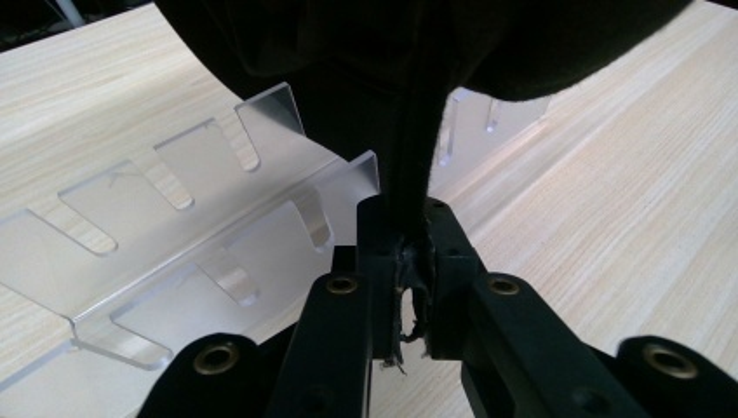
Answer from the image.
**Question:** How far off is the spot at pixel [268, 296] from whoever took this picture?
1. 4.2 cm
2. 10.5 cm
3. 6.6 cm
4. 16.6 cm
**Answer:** 4

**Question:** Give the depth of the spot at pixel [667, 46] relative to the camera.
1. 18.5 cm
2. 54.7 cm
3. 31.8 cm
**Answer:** 3

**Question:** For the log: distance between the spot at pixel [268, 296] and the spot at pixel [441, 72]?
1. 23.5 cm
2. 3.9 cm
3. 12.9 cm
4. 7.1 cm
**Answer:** 3

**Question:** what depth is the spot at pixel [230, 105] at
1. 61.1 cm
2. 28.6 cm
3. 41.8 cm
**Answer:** 2

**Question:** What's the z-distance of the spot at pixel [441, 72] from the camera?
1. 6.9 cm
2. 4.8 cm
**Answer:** 1

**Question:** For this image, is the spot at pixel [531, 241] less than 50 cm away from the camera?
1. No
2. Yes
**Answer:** 2

